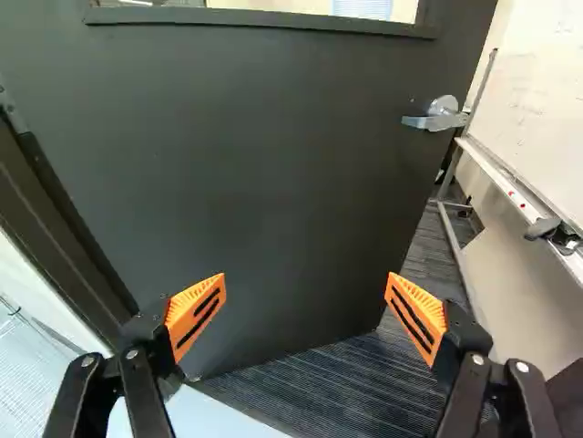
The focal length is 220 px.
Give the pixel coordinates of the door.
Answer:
(265, 192)

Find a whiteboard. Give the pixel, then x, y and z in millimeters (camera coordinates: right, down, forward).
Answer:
(537, 101), at (1091, -578, 952)

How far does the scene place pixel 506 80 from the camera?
4.112ft

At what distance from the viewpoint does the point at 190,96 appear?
0.386m

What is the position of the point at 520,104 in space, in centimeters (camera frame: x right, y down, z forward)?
(113.5, -63.5, 107.9)

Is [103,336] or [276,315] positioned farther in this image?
[276,315]

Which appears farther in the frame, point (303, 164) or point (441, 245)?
point (441, 245)

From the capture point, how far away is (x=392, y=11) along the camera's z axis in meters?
2.429

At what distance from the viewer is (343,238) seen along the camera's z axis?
701mm

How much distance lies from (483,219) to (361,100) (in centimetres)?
181.6

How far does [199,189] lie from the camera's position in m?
0.485

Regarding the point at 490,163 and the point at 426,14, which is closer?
the point at 426,14

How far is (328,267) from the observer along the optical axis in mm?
760

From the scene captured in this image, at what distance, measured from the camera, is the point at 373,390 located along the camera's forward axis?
940 mm

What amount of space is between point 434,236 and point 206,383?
1839mm

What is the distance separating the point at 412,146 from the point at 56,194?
813 mm

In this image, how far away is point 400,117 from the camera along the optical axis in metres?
0.526

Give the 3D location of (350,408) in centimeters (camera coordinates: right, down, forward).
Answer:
(21.4, 73.9, 88.9)

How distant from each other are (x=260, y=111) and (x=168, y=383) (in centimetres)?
109.6
